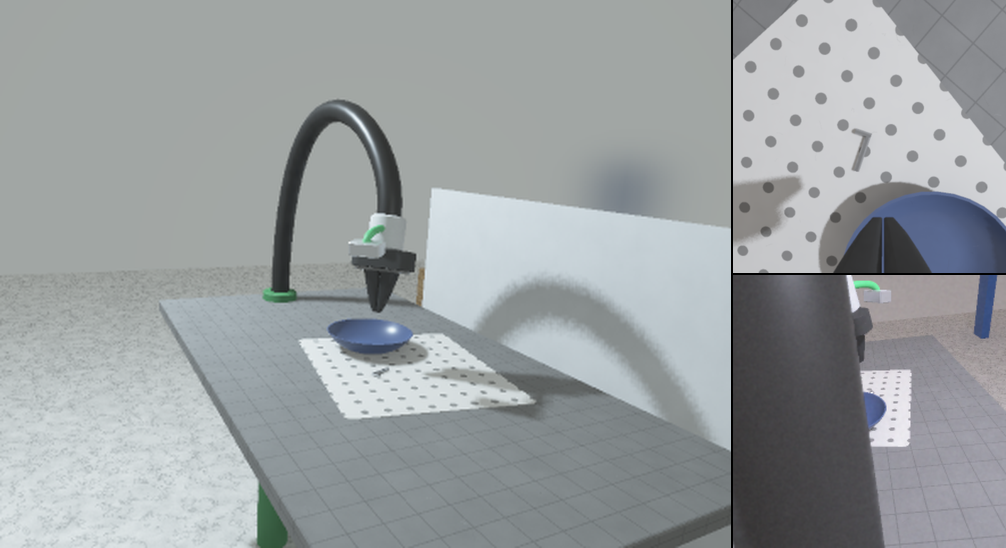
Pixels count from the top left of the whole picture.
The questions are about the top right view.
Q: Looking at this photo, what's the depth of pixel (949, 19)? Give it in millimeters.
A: It's roughly 202 mm from the lens.
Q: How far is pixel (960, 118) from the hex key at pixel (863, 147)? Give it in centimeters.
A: Straight line: 11.0 cm.
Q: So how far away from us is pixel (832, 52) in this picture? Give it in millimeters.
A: Estimated at 216 mm.
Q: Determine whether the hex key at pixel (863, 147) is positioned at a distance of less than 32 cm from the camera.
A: Yes.
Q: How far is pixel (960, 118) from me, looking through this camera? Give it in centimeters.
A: 20.8 cm, roughly.
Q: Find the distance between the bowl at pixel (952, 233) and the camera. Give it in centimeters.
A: About 21.5 cm from the camera.
